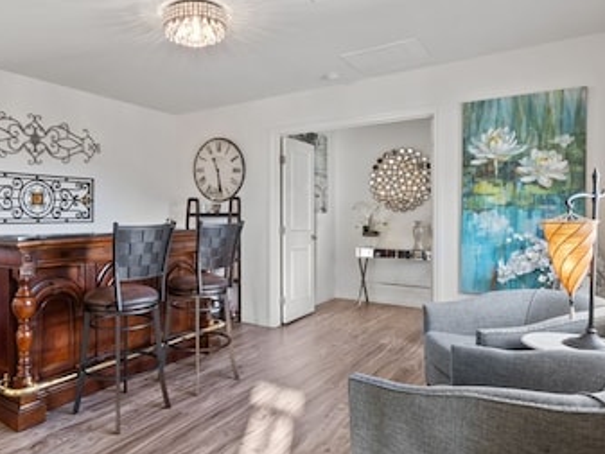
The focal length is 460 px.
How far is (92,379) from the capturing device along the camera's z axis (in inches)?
115

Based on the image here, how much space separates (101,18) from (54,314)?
1906 mm

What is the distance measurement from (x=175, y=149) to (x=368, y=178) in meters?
2.68

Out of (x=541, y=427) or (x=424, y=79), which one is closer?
(x=541, y=427)

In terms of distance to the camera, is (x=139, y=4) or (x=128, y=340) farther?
(x=128, y=340)

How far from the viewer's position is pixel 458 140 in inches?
158

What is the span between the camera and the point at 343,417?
2893 mm

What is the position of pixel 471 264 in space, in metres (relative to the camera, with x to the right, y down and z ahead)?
(1.27, 0.28, 3.94)

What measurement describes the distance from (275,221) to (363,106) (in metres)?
1.48

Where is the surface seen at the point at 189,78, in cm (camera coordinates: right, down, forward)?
(-106, -138, 405)

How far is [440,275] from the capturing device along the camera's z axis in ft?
13.5

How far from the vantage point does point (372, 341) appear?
4558 mm

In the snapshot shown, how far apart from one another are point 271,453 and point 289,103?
3439mm

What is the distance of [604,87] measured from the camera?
3564 mm

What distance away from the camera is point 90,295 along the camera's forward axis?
2656 mm

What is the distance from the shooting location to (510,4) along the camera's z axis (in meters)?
2.97

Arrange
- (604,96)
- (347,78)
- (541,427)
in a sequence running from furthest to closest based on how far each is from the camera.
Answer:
(347,78), (604,96), (541,427)

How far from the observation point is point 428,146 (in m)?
6.17

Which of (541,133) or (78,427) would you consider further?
(541,133)

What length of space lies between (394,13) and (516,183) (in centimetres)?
163

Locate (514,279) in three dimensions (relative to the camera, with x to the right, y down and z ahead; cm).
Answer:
(152, 37, 378)

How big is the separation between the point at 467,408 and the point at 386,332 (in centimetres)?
361

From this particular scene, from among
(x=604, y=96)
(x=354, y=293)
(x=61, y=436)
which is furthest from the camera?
(x=354, y=293)
